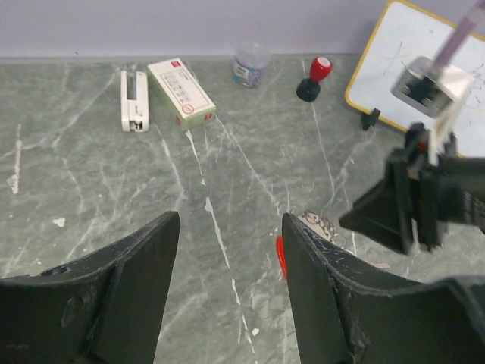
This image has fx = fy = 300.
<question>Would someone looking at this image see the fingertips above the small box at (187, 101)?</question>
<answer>No.</answer>
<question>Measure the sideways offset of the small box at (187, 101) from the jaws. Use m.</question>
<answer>0.084m left.</answer>
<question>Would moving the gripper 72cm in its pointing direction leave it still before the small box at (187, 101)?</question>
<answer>no</answer>
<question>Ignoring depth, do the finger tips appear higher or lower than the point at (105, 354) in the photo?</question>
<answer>Higher.</answer>
